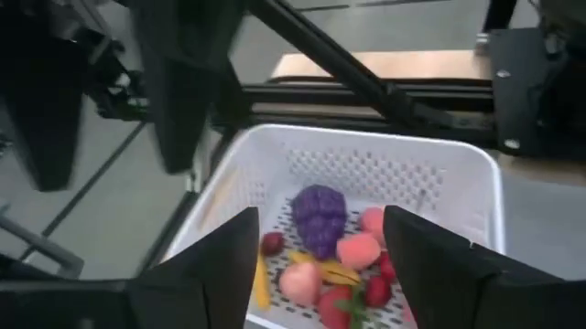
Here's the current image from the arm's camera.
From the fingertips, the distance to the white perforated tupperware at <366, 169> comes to 0.16 m.
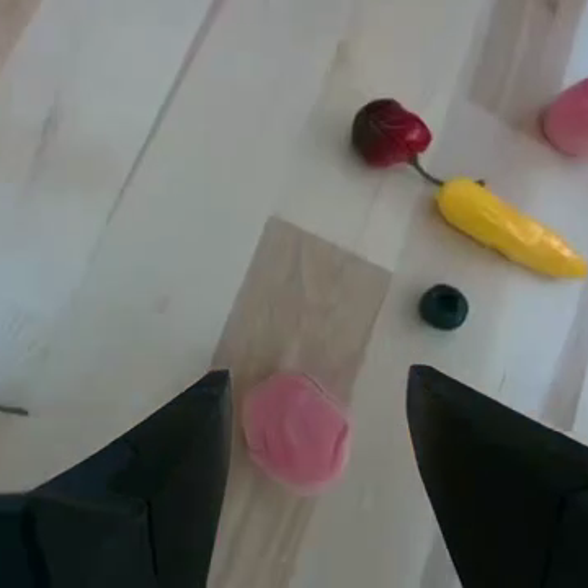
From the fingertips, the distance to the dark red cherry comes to 0.10 m.
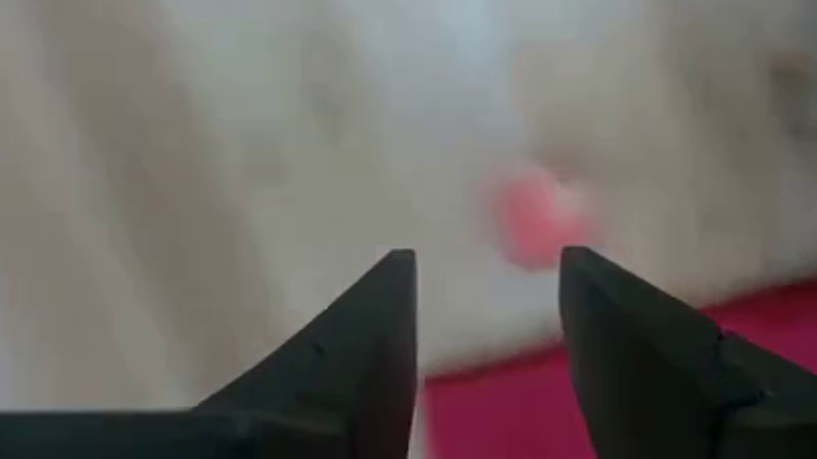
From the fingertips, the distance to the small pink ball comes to 0.10 m.
